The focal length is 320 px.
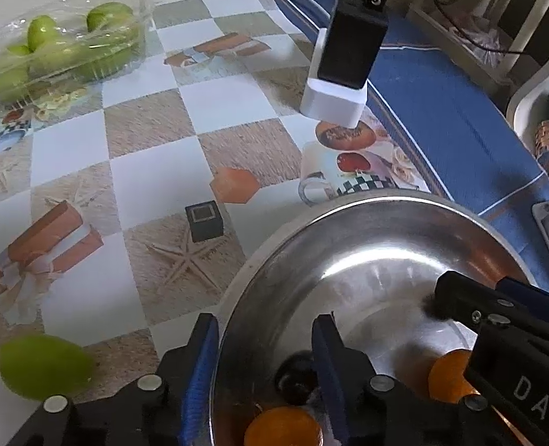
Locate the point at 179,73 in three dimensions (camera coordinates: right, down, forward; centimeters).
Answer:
(-8.3, -13.4, 25.7)

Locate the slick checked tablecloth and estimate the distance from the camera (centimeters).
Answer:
(147, 141), 21.8 centimeters

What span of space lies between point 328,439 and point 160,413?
11.9cm

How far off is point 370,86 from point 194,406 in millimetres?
301

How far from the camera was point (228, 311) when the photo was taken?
0.139 m

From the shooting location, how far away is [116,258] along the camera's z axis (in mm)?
175

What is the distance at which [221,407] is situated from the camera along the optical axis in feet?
0.412

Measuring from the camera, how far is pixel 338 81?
0.746 ft

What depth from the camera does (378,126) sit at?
10.19 inches

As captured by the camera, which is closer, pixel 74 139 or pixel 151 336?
pixel 151 336

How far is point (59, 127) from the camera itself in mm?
215

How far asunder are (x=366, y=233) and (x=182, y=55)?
237 mm

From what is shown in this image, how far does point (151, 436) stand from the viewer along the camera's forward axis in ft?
0.194

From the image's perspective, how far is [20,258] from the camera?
0.163 meters

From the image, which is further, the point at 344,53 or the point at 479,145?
the point at 479,145

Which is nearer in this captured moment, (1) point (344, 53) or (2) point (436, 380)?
(2) point (436, 380)

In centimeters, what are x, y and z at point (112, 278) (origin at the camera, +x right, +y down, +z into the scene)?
(-9.5, 3.2, 16.9)

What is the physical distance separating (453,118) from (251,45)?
219mm
